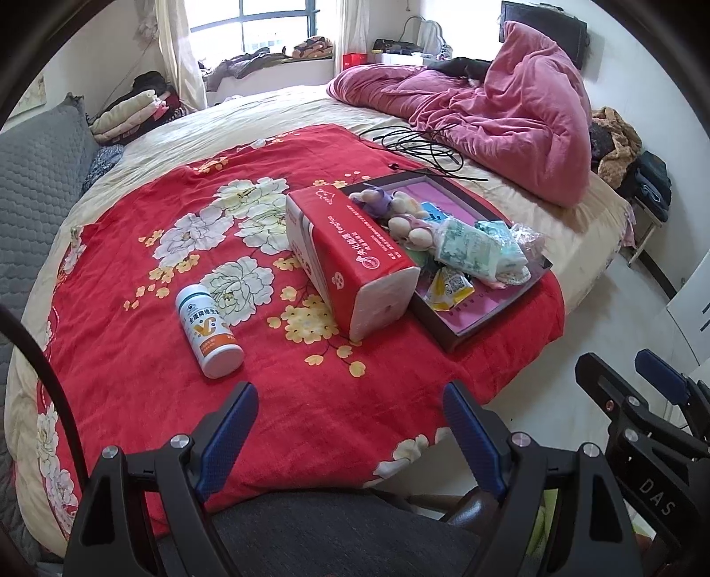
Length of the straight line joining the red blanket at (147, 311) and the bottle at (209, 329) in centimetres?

Looks like 15.4 cm.

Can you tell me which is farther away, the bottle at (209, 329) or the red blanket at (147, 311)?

I'd go with the red blanket.

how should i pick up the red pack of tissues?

grip it gently across its narrower sides so the soft pack doesn't get crushed.

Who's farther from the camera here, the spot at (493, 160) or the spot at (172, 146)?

The spot at (172, 146) is the farther one.

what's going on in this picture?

a robot gripper is facing a bed in a bright bedroom, with a few household items laid out on top of the bedding.

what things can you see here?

bed, white bottle, red tissue pack, tray of small items, black cable, pink quilt, clothes

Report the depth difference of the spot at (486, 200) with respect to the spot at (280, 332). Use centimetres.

The spot at (486, 200) is farther by 13.9 cm.

